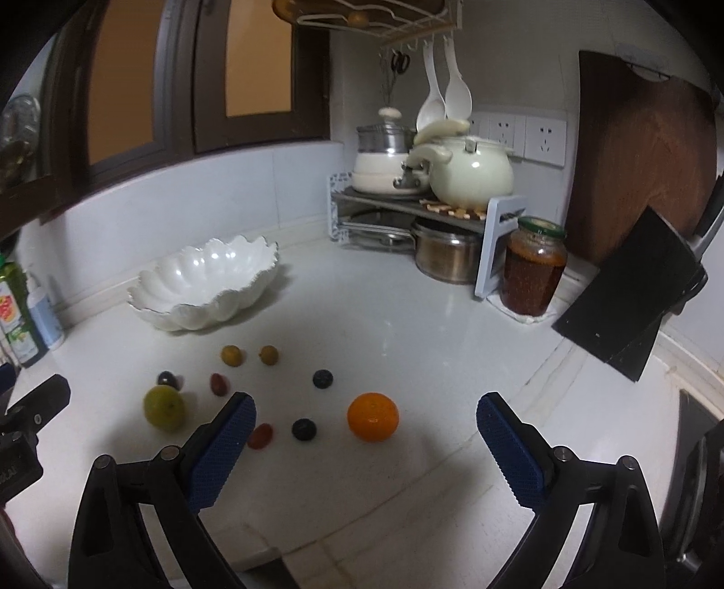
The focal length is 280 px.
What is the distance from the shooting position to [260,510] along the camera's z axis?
169mm

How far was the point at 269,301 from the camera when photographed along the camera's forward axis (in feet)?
1.440

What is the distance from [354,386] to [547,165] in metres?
0.499

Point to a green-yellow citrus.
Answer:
(164, 407)

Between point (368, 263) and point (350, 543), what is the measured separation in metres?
0.493

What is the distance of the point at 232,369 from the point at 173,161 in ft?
1.762

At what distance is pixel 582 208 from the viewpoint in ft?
1.116

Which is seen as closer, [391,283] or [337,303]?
[337,303]

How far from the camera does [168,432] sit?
0.218 metres

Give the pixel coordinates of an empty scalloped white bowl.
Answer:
(206, 286)

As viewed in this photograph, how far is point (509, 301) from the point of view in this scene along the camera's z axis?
40.3 cm

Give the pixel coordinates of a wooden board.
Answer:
(643, 150)

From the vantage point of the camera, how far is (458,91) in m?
0.371

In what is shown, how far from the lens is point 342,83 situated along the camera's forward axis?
1.710 feet

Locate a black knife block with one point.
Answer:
(634, 290)

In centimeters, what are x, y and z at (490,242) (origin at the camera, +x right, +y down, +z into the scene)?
(17.8, -9.9, 36.3)

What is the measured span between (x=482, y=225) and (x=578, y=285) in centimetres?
24.0

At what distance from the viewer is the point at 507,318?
0.394 m

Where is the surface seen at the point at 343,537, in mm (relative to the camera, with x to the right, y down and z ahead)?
(-17, 166, 156)

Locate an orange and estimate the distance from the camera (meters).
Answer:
[372, 417], 0.221 meters

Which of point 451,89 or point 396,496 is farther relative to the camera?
point 451,89

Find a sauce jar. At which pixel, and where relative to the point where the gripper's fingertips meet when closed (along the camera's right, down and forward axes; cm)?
[534, 267], offset (24.2, -9.9, 21.7)

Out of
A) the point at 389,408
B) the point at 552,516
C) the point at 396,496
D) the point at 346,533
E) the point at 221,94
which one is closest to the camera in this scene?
the point at 552,516
